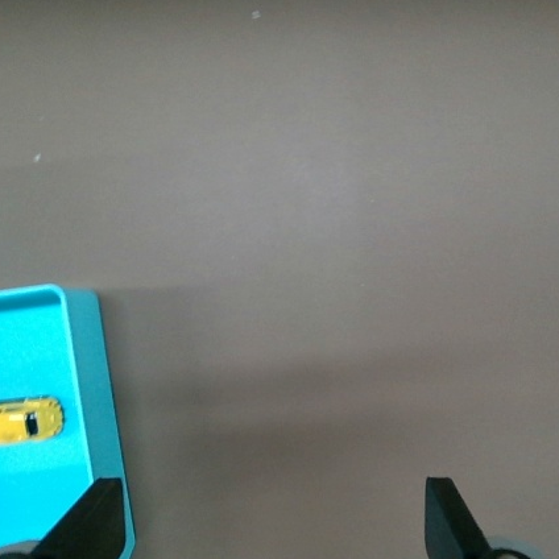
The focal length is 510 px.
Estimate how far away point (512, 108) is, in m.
0.557
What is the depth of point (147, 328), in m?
0.565
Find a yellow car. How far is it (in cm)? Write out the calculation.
Location: (33, 418)
Edges: (8, 400), (14, 442)
Span in pixels = √((14 − 8)² + (442 − 400)²) = 42 px
Actual span ≈ 4.6 cm
Distance = focal length × actual span ÷ span in pixels = 510 × 4.6 ÷ 42 = 55.9 cm
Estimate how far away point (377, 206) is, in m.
0.562
